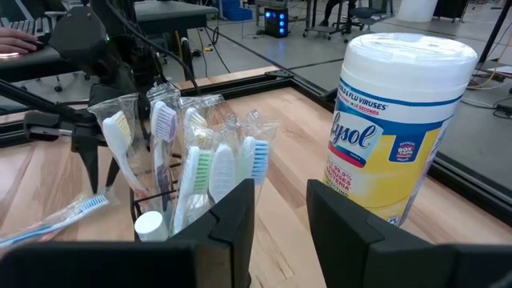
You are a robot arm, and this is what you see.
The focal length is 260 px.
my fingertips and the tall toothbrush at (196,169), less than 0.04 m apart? nope
